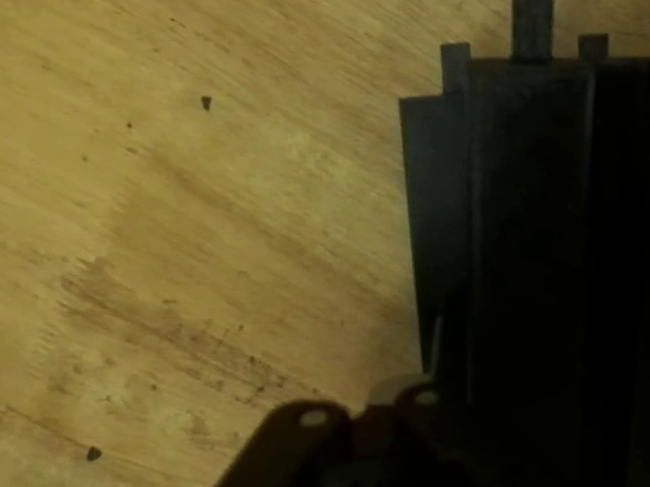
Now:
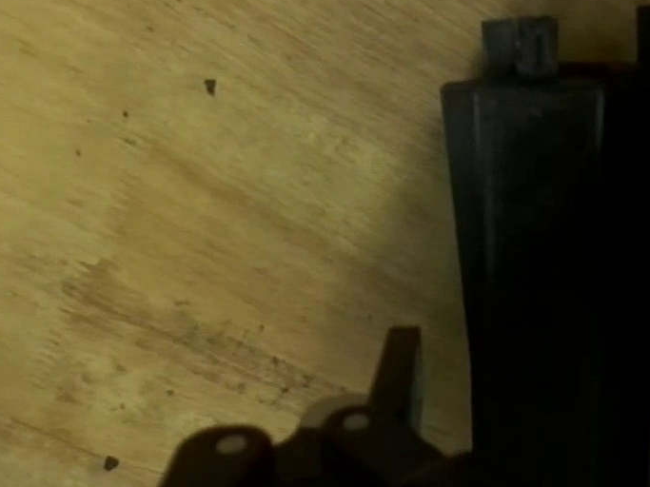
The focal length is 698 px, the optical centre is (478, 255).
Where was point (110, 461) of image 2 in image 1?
[93, 452]
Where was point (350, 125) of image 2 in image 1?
[330, 141]
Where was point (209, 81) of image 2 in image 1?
[206, 98]
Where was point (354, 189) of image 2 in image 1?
[331, 201]
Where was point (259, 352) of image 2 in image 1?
[238, 351]
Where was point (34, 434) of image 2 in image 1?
[25, 422]
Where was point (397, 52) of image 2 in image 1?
[374, 78]
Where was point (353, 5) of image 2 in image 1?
[336, 34]
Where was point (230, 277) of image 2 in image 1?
[215, 278]
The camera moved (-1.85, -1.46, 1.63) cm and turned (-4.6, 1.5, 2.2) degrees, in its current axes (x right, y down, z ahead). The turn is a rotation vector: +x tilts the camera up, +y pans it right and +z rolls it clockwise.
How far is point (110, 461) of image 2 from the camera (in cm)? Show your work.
In image 1: (93, 452)
Lens distortion: small
With the camera's turn undone = (93, 452) rotated by (4.6, -1.5, -2.2) degrees = (84, 410)
Shift in y = 410 - 461 = -51 px
Pixels from centre = 410 - 255 = 155 px
Depth = (focal length * move down - pixels from centre * move ahead) / shift = (698 * (-1.46) - 155 * 1.63) / (-51) = (-1019.08 - 252.65) / (-51) = -1271.73 / (-51) = 24.9 cm
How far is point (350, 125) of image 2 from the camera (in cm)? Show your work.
In image 1: (330, 141)
Lens distortion: small
With the camera's turn undone = (330, 141) rotated by (4.6, -1.5, -2.2) degrees = (303, 88)
Shift in x = 303 - 350 = -47 px
Pixels from centre = 303 - 478 = -175 px
Depth = (focal length * move right - pixels from centre * move ahead) / shift = (698 * (-1.85) - (-175) * 1.63) / (-47) = (-1291.3 - (-285.25)) / (-47) = -1006.05 / (-47) = 21.4 cm
